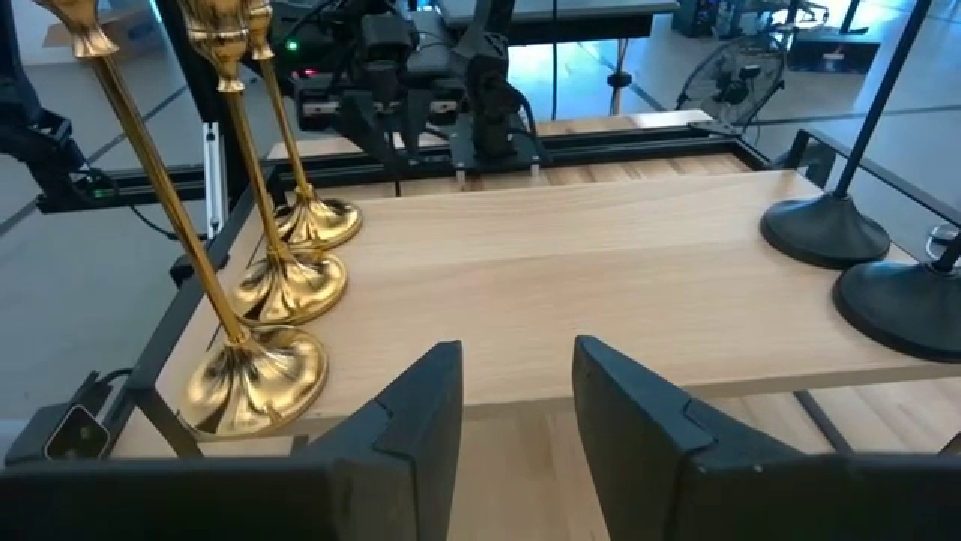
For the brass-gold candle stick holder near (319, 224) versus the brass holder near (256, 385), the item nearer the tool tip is the brass holder.
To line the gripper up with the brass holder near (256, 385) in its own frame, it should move 0.110 m to the left and 0.069 m down.
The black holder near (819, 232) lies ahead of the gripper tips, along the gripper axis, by 0.185 m.
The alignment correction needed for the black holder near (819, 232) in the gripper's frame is 0.195 m to the right and 0.023 m down.
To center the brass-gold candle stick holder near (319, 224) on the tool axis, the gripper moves 0.115 m to the left and 0.028 m down.
